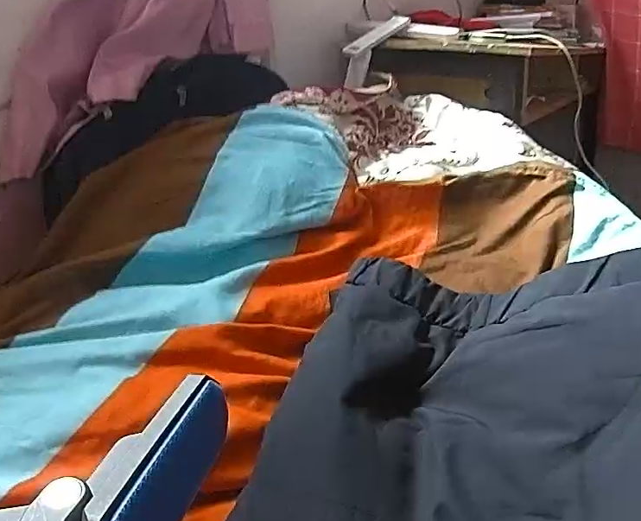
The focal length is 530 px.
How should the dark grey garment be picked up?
Pinch a fold of the fabric near its gathered waistband and lift slowly so it doesn't drag the covers along.
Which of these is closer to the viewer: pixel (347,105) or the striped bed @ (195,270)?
The striped bed @ (195,270)
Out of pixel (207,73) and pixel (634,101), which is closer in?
Pixel (207,73)
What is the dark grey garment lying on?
It is lying on the striped cover on the bed.
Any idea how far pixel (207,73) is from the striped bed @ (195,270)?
34.9 cm
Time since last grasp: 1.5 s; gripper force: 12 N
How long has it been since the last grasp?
It has been 1.5 seconds since the last grasp.
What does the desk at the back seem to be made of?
It seems to be made of wood.
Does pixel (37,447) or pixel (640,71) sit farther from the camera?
Pixel (640,71)
